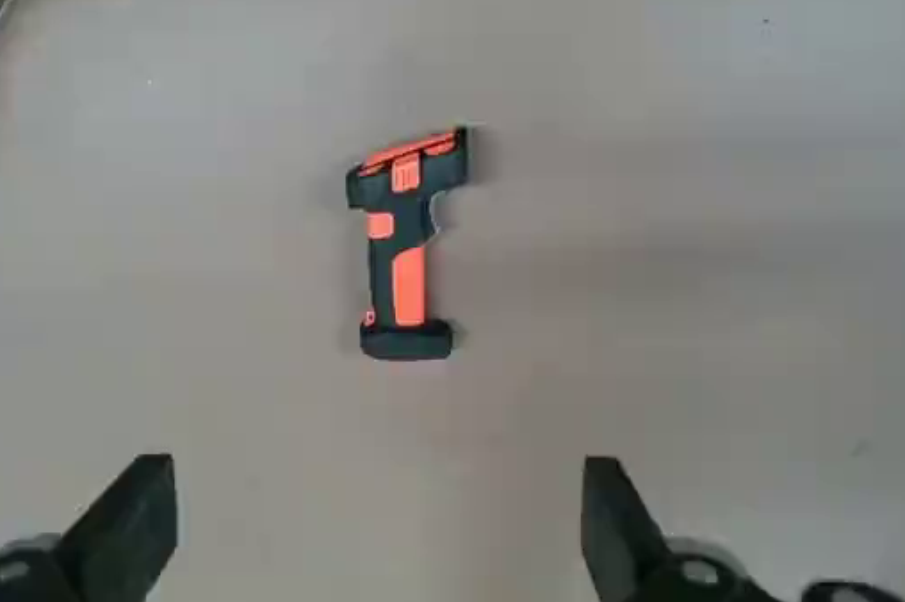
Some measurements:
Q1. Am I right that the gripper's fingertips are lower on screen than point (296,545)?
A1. no

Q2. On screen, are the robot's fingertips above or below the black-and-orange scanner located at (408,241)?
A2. below

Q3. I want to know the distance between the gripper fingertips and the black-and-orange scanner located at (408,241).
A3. 40.0 cm

